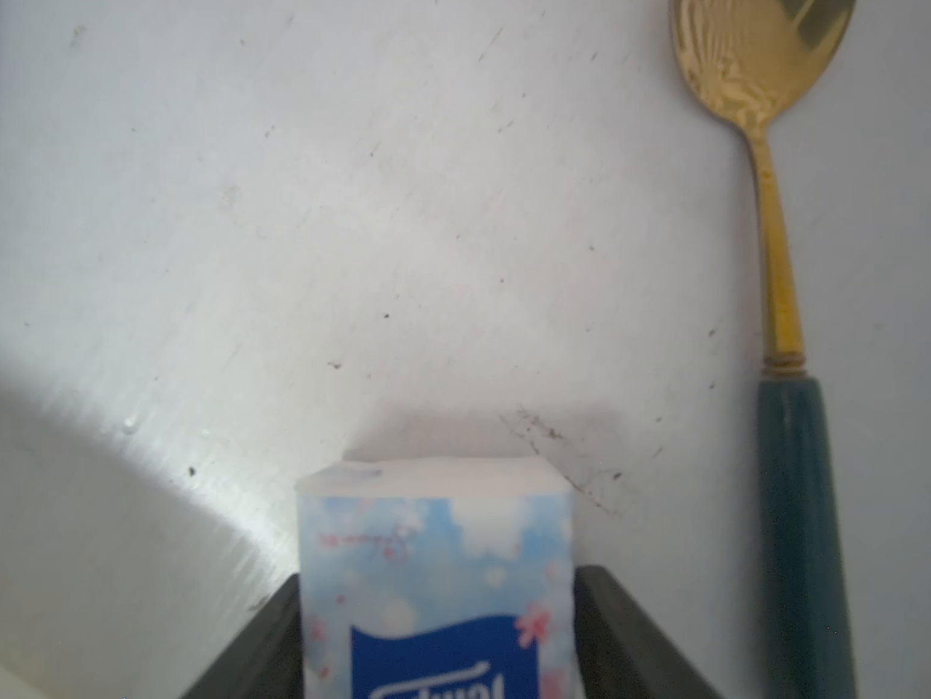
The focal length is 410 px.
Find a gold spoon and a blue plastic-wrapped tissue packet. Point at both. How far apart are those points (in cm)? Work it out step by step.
Gold spoon: pixel (759, 27), depth: about 8.9 cm
Blue plastic-wrapped tissue packet: pixel (388, 619), depth: about 6.6 cm
Offset across the image: about 13.4 cm
Depth offset = 8.9 - 6.6 = 2.3 cm
Straight-line distance = sqrt(offset across the image^2 + depth offset^2) = sqrt(13.4^2 + 2.3^2) = 13.6 cm
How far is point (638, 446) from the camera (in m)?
0.097
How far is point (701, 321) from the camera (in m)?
0.097
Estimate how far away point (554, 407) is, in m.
0.097
